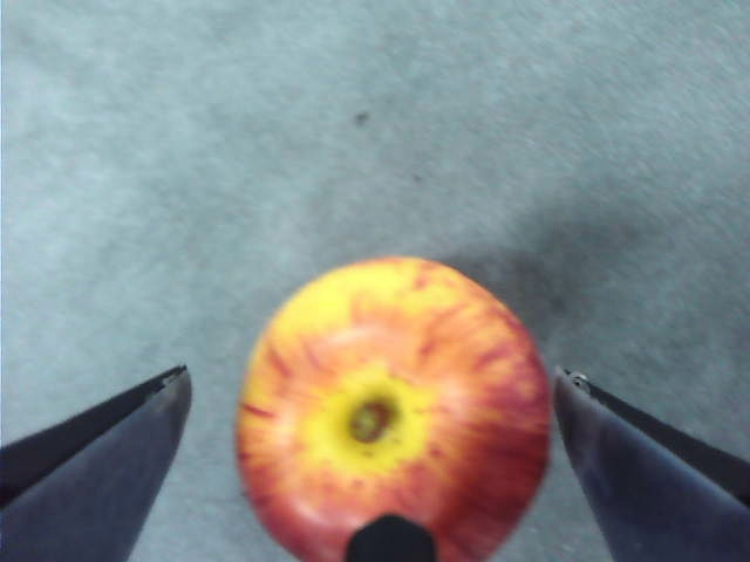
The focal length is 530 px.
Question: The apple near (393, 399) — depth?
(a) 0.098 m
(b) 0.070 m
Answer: a

